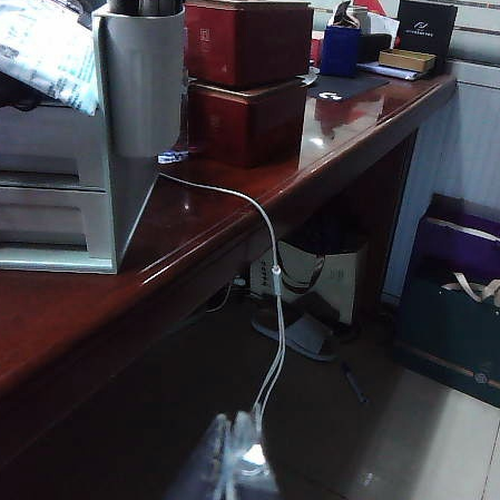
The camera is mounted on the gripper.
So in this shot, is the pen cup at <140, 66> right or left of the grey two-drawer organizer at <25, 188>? right
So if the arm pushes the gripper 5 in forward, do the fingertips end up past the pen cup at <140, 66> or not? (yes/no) No.
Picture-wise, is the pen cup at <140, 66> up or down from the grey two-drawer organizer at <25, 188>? up
